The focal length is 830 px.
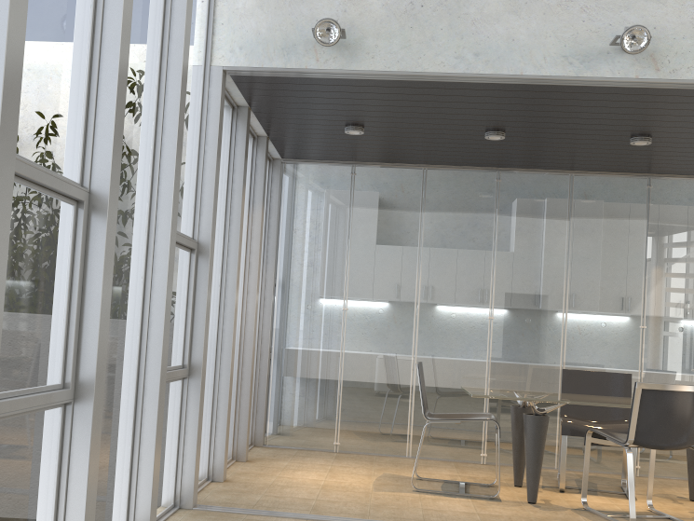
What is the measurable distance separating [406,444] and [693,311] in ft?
9.24

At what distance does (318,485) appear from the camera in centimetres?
593

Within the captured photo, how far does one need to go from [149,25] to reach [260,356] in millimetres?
4226

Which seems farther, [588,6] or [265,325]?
[265,325]

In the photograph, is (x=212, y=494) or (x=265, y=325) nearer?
(x=212, y=494)

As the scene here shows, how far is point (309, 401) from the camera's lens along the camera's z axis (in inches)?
300

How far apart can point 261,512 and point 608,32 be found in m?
3.50

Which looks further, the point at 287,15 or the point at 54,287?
the point at 287,15

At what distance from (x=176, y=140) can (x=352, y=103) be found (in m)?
1.93

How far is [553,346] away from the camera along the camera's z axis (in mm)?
7570

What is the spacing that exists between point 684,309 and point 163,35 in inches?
213

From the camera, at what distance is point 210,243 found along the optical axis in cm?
500

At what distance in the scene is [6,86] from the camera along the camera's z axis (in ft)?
7.56

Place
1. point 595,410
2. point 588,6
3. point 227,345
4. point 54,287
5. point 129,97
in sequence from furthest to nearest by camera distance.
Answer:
point 595,410, point 227,345, point 588,6, point 129,97, point 54,287

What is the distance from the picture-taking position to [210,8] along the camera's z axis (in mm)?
5114

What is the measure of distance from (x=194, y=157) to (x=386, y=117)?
1718 mm

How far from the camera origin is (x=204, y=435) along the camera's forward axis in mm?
5612

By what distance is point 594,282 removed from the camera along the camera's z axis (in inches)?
299

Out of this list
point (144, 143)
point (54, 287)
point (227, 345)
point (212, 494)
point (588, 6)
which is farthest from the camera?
point (227, 345)

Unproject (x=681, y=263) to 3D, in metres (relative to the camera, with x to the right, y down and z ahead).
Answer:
(2.98, 0.03, 7.56)

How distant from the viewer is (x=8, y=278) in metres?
2.61

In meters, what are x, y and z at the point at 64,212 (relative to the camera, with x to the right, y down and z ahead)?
(-1.05, -0.18, 3.04)

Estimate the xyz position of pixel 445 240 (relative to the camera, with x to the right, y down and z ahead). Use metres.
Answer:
(0.91, -0.18, 7.69)
